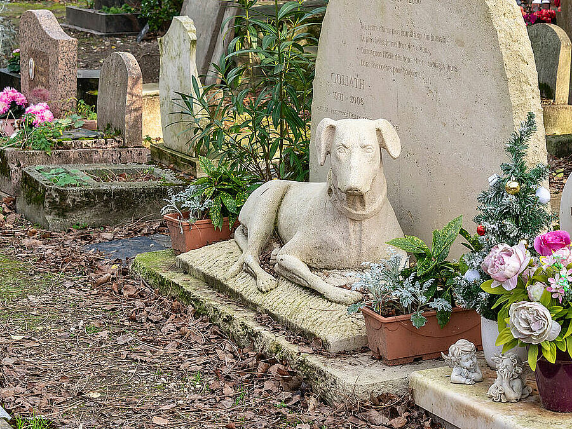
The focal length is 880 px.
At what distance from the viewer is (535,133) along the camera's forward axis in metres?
4.18

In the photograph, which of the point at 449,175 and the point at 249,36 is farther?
the point at 249,36

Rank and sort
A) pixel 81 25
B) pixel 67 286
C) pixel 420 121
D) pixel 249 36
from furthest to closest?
pixel 81 25 > pixel 249 36 > pixel 67 286 > pixel 420 121

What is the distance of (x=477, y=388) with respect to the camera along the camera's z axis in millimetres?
3718

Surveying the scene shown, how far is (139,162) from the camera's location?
8.72 metres

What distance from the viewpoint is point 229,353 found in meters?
4.80

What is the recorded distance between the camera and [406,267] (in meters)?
4.34

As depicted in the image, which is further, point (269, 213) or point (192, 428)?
point (269, 213)

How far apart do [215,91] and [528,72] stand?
6.30 m

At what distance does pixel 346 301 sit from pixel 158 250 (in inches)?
96.7

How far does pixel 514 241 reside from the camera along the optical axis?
378 centimetres

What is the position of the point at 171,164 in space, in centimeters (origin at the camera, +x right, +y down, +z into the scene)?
(-121, -53, 941)

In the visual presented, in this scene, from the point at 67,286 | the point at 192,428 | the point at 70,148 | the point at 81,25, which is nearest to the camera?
the point at 192,428

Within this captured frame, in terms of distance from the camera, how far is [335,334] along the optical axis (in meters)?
4.33

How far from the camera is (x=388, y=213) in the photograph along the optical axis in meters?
4.83

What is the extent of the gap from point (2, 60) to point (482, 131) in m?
12.7

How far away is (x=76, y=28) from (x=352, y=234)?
1717 centimetres

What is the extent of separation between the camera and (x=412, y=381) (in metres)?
3.91

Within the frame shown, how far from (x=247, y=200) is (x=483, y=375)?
233 centimetres

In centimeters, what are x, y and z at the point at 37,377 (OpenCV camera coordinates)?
(-128, 84, 458)

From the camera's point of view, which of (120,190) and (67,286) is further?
(120,190)

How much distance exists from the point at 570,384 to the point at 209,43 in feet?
29.7

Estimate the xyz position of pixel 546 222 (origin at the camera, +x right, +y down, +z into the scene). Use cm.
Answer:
(114, 4, 380)
